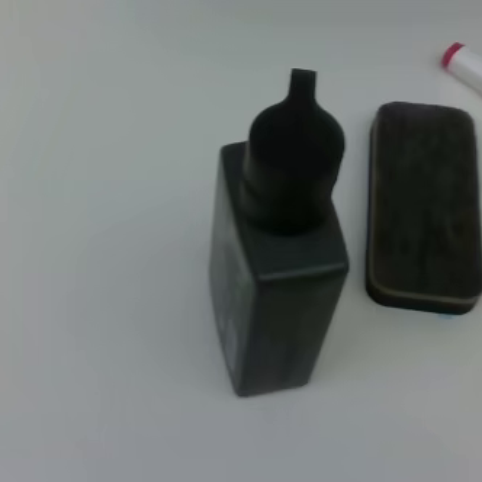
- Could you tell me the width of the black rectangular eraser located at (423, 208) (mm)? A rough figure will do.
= 50
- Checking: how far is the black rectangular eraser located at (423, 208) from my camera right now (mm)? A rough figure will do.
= 412
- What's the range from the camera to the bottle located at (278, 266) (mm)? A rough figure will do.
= 299
